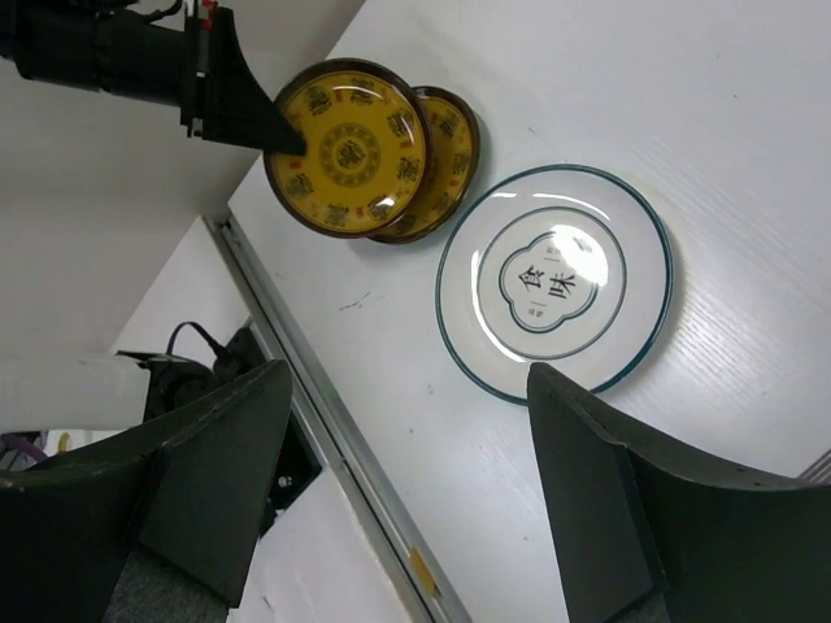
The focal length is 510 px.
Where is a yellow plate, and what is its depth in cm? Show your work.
Location: (359, 117)
Opposite edges: (331, 235), (368, 63)
Apparent size = √((368 - 331)² + (235 - 63)²) = 176 px
Physical size ≈ 14.8 cm
Distance = focal length × physical size / apparent size = 510 × 14.8 / 176 = 42.9 cm
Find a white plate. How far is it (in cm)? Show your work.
Location: (555, 269)
Opposite edges: (436, 299), (671, 263)
Apparent size = √((671 - 436)² + (299 - 263)²) = 238 px
Physical size ≈ 17.7 cm
Distance = focal length × physical size / apparent size = 510 × 17.7 / 238 = 37.9 cm
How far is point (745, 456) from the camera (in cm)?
30.3
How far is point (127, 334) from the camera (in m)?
0.726
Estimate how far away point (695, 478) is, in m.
0.066
